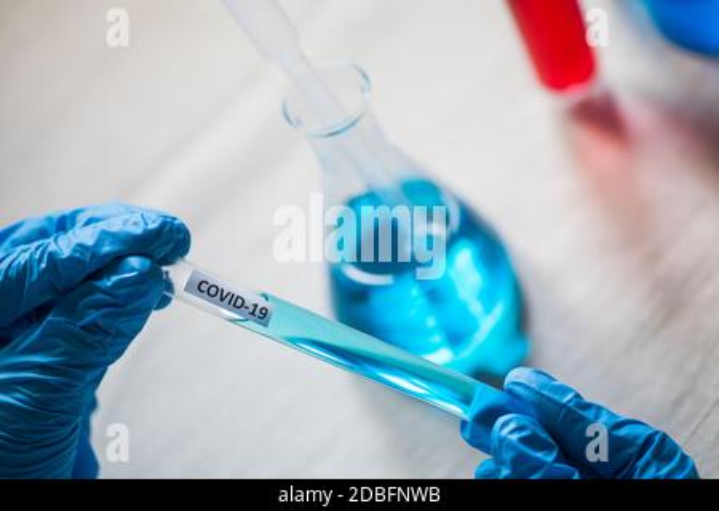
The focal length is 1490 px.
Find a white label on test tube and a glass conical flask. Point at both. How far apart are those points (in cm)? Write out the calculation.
White label on test tube: pixel (229, 297), depth ≈ 50.2 cm
Glass conical flask: pixel (392, 278), depth ≈ 55.5 cm
Offset in the image plane ≈ 5.6 cm
Depth offset = 55.5 - 50.2 = 5.3 cm
Distance = √(offset in the image plane² + depth offset²) = √(5.6² + 5.3²) = 7.7 cm
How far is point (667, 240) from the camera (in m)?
0.578
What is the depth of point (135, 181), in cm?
69.2
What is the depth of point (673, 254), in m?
0.574
